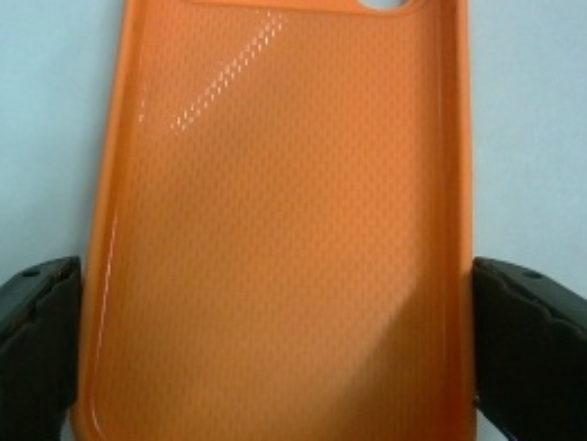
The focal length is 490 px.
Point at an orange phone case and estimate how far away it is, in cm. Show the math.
Position in the image: (277, 307)
Edges: (91, 252), (468, 252)
Apparent size = 468 − 91 = 377 px
True size ≈ 7.1 cm
Distance = focal length × true size / apparent size = 490 × 7.1 / 377 = 9.2 cm
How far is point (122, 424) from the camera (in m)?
0.090
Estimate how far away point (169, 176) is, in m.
0.099
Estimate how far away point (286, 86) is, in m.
0.103
